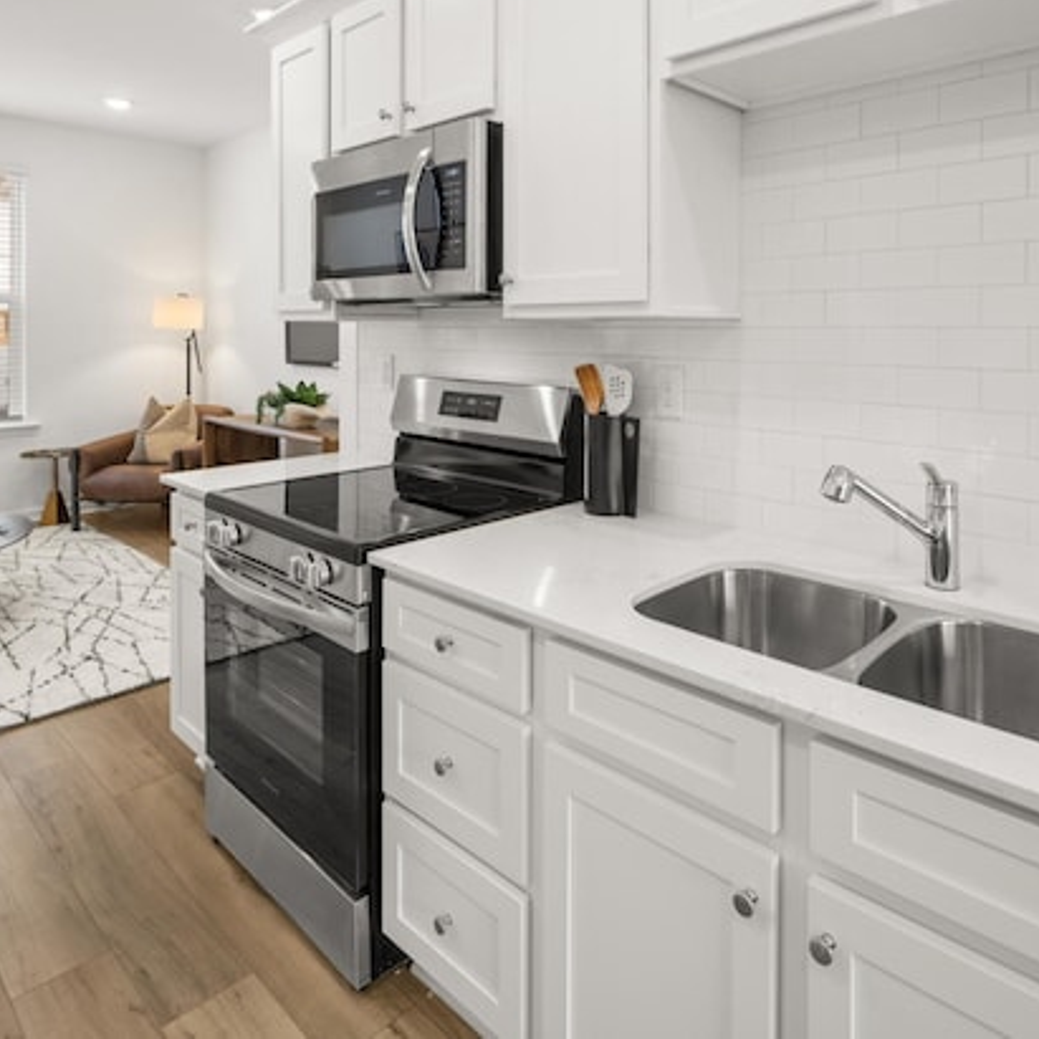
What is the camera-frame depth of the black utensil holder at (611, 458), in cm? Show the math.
Edge pixels: (611, 414), (609, 516)
True span across the line of sight ≈ 24.0 cm
Apparent span = √((611 − 609)² + (516 − 414)²) = 102 px
Focal length ≈ 880 px
Distance = focal length × true span / apparent span = 880 × 24.0 / 102 = 207.1 cm
